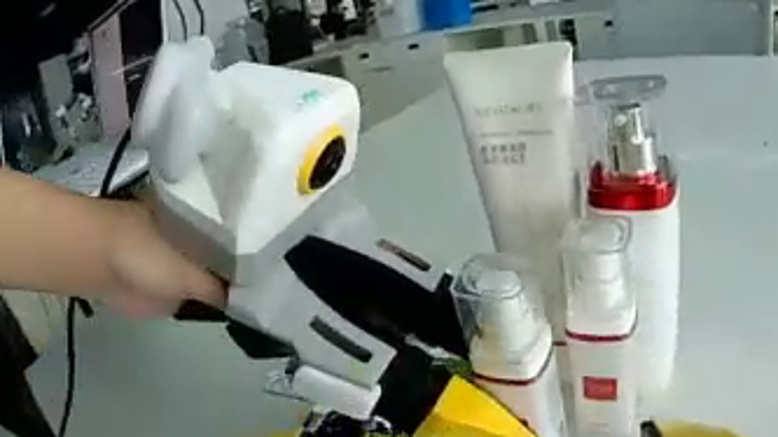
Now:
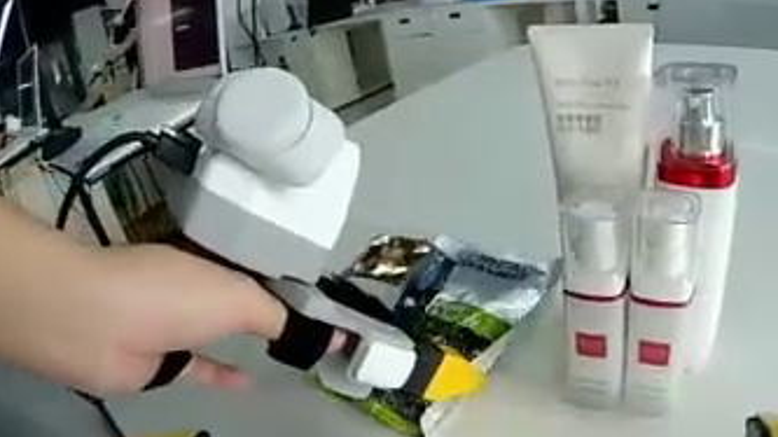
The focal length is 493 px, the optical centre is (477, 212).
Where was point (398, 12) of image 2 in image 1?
[358, 47]
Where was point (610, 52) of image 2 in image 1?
[528, 75]
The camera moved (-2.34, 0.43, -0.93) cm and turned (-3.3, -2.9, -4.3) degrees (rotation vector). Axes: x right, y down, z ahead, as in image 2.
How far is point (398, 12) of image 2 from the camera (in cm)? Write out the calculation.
Match in image 1: (358, 47)
Lens distortion: too large to triangulate
Depth by eye ≈ 289.9 cm
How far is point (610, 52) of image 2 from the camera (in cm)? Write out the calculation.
Match in image 1: (528, 75)
Lens distortion: too large to triangulate
Depth by eye ≈ 20.9 cm
